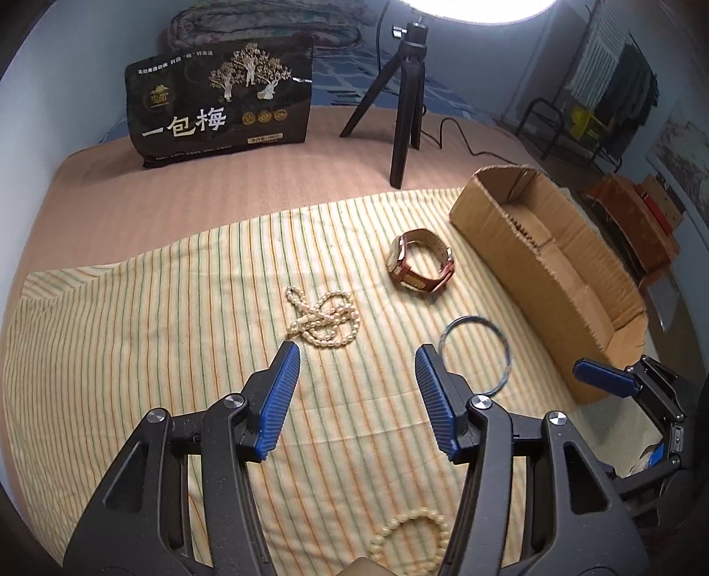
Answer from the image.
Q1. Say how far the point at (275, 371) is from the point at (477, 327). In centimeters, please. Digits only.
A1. 17.6

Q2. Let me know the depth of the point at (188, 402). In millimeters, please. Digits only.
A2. 139

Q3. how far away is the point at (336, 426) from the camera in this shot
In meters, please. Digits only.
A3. 0.152

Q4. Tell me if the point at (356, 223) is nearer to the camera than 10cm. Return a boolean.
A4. False

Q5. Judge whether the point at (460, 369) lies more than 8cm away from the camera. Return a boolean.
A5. True

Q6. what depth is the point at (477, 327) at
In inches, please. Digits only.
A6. 8.2

